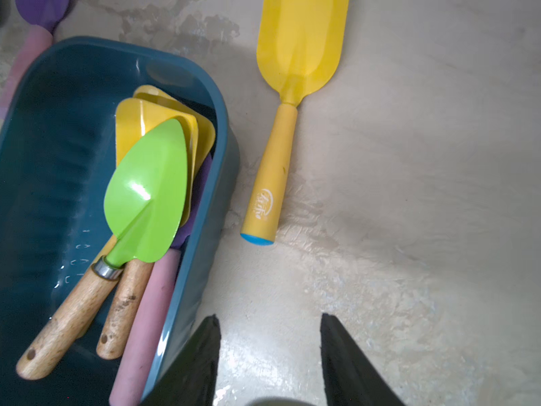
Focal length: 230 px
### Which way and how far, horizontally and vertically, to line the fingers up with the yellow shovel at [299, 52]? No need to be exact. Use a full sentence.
To point right at the yellow shovel at [299, 52], I need to shift 2 centimetres right and 11 centimetres up.

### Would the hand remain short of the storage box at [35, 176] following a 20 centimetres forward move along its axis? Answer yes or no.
No

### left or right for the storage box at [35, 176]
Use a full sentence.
In the photo, the storage box at [35, 176] is found to the left of the gripper.

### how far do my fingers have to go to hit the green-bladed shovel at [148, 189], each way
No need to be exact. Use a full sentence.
The three-part move needed to put the fingertips on the green-bladed shovel at [148, 189] is 9 centimetres left, 2 centimetres up and 9 centimetres forward.

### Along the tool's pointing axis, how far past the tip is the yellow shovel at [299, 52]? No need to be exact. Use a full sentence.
Along the gripper's pointing direction, the yellow shovel at [299, 52] lies ahead of the fingertips by 16 centimetres.

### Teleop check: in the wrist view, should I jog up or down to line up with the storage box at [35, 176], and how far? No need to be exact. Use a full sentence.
In the tool frame, the up-or-down offset from the tool line to the storage box at [35, 176] is 2 centimetres up.

